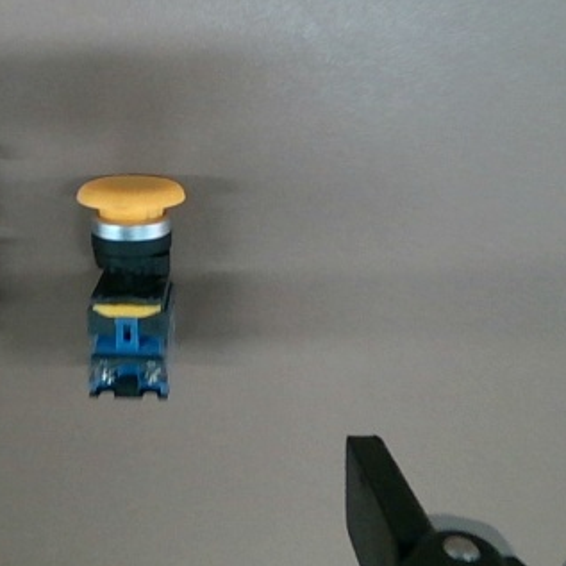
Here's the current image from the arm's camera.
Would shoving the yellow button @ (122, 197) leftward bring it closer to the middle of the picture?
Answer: no
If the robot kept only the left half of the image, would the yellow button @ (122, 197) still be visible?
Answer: yes
